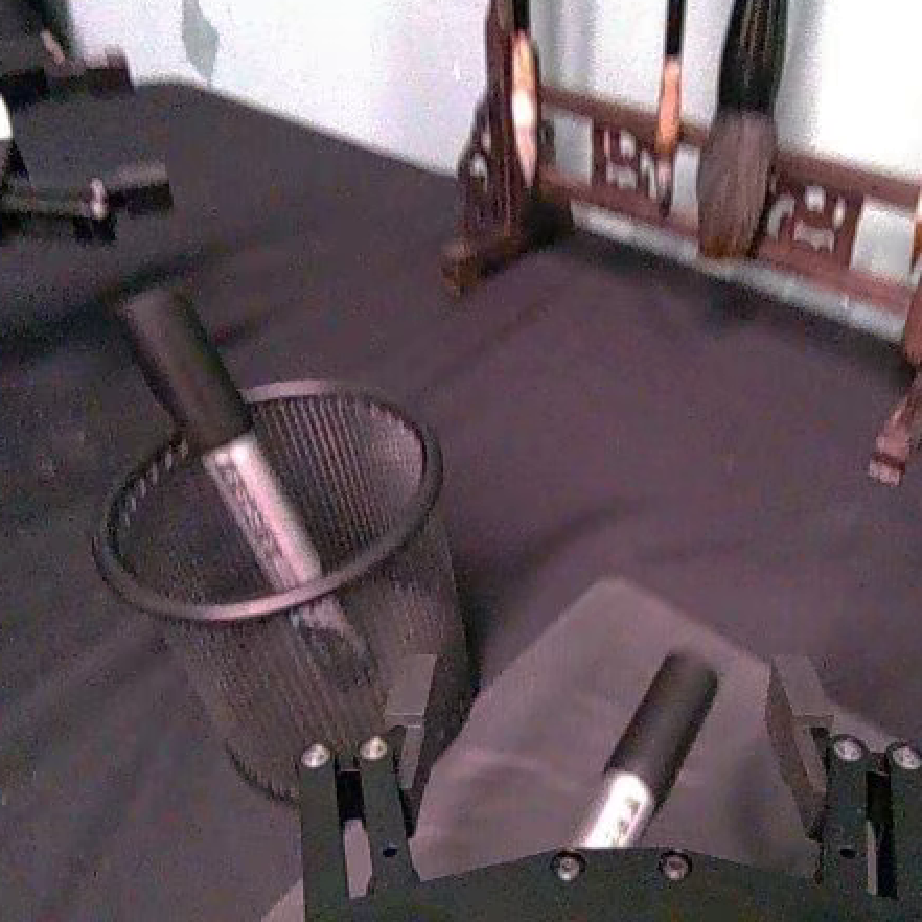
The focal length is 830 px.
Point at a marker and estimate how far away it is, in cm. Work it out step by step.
Location: (649, 730)
Edges: (620, 740), (680, 770)
Span in the image = sqrt((680 - 620)**2 + (770 - 740)**2) = 67 px
True span ~ 1.9 cm
Depth = focal length * true span / span in the image = 830 * 1.9 / 67 = 23.5 cm
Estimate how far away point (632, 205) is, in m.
0.412
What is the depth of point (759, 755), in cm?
25.1
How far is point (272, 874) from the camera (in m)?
0.229
